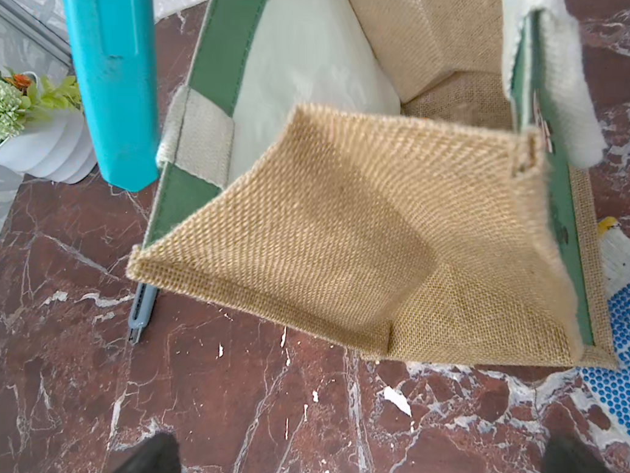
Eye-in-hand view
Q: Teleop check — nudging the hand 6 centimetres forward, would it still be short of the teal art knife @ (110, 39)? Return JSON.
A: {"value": true}
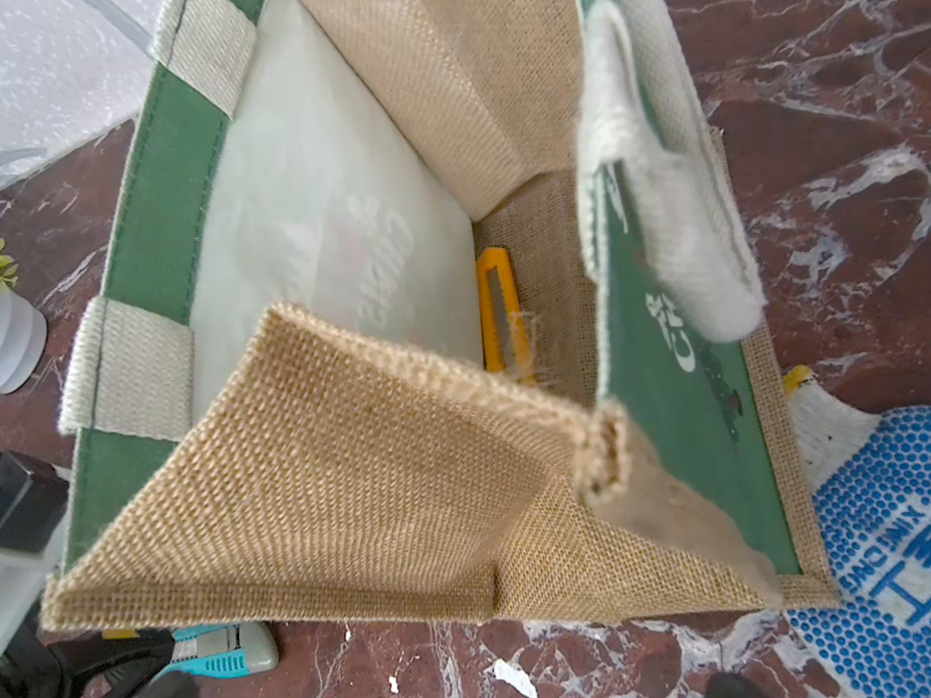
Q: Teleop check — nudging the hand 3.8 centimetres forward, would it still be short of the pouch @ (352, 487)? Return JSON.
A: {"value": true}
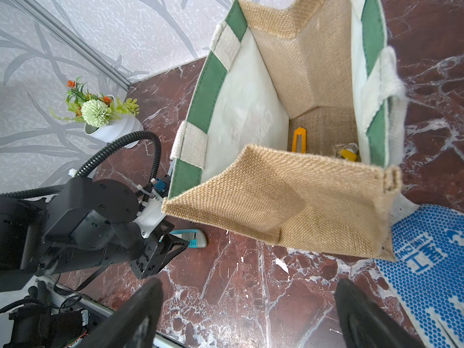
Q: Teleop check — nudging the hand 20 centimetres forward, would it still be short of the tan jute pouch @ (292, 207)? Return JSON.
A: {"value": false}
